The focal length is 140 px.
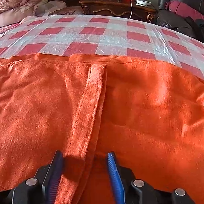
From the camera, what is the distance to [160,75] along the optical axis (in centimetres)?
17.5

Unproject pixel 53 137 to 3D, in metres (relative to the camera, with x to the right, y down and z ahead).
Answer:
(-0.046, 0.034, 0.127)

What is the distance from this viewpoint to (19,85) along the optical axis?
171mm

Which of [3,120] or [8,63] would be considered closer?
[3,120]

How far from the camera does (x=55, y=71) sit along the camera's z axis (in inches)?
7.25

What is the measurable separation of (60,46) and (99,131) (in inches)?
8.42

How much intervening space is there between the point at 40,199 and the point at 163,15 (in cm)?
97.8

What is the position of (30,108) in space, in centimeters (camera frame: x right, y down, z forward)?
(-8.1, 0.5, 14.8)

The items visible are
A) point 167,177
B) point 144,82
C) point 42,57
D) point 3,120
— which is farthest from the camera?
point 42,57

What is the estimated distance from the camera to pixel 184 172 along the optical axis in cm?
10.9

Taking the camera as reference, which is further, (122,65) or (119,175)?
(122,65)

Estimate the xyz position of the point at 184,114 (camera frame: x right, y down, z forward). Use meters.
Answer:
(0.101, 0.011, 0.150)

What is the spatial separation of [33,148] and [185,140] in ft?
0.52

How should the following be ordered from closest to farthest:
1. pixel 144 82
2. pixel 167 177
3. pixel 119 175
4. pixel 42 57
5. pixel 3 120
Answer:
pixel 119 175
pixel 167 177
pixel 3 120
pixel 144 82
pixel 42 57

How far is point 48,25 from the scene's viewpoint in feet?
1.25

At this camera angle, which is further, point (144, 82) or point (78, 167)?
point (144, 82)

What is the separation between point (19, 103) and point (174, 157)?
18.6 cm

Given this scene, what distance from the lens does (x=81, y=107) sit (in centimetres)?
14.8

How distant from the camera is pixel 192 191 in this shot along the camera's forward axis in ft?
0.31

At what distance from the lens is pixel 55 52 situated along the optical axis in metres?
0.25

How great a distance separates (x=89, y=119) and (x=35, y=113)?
0.06 metres

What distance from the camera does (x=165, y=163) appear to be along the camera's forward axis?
0.383 feet

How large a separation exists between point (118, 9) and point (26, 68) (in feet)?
3.32
